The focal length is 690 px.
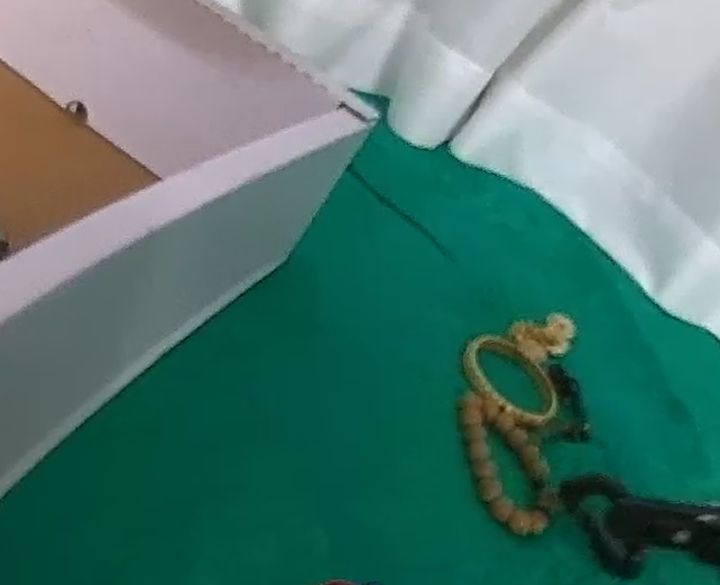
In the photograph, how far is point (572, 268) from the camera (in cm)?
58.1

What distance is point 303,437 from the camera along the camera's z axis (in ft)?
0.984

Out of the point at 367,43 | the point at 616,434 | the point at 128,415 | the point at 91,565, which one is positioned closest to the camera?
the point at 91,565

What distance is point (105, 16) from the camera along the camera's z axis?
0.355 meters

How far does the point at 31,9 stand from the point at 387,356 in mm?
309

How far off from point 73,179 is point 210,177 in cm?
16.1

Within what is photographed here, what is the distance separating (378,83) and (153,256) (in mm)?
466

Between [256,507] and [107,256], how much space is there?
5.06 inches

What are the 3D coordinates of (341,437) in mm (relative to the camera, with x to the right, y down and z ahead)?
(-9, 66, 313)

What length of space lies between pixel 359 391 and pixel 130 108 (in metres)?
0.207

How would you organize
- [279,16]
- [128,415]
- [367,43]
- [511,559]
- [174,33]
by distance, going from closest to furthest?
[128,415] < [511,559] < [174,33] < [279,16] < [367,43]

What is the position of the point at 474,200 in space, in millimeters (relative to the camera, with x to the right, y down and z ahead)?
(96, -81, 586)

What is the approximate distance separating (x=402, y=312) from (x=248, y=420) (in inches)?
5.81

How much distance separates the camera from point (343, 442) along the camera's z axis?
12.20 inches

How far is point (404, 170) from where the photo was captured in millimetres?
554

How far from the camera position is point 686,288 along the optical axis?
0.666 metres

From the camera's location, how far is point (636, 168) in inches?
25.71

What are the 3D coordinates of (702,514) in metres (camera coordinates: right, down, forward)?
(0.145, 0.089, 0.256)

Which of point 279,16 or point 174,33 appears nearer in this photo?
point 174,33

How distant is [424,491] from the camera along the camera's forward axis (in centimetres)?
31.3

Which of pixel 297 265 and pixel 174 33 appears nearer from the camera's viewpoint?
pixel 174 33

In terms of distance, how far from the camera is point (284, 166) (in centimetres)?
26.2

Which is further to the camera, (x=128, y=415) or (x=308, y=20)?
(x=308, y=20)
